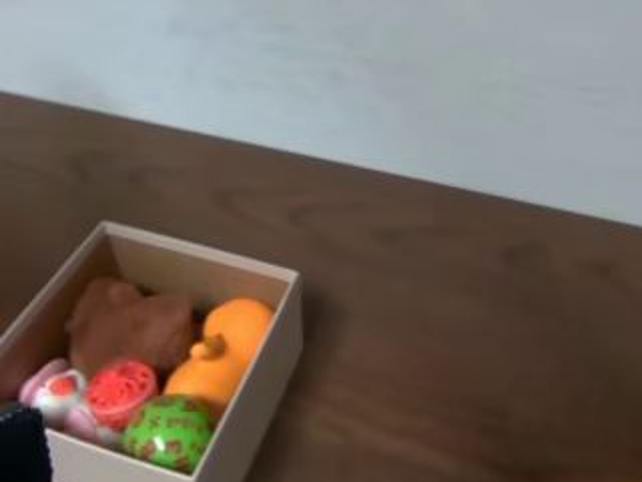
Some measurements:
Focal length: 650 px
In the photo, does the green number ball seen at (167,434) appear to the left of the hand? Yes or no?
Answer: yes
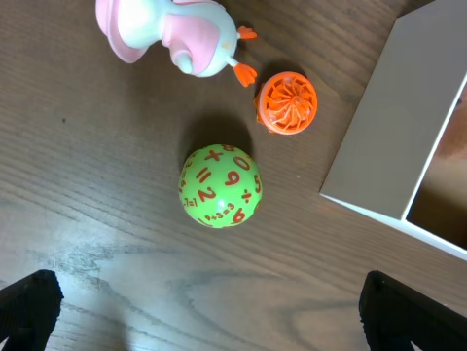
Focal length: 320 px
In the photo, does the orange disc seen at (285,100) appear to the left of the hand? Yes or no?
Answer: no
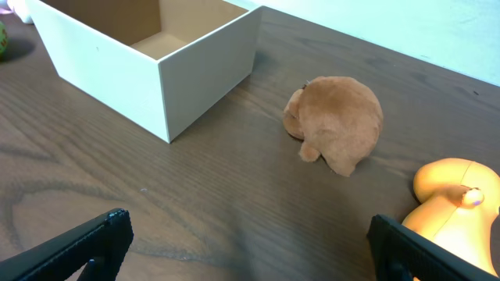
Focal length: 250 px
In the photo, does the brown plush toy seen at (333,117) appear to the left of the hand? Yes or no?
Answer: no
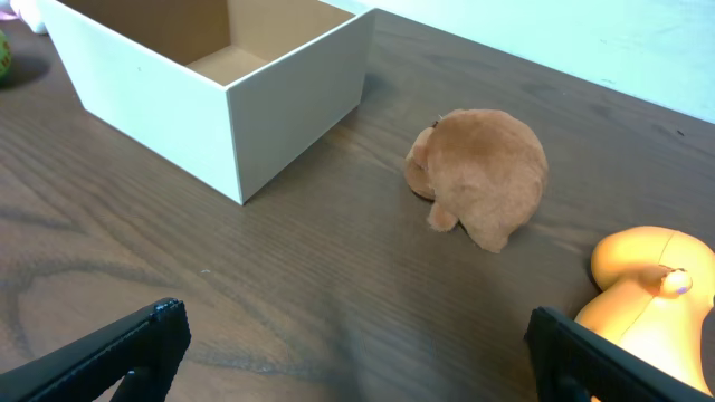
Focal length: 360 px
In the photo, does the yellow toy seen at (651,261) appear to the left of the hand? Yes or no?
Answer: no
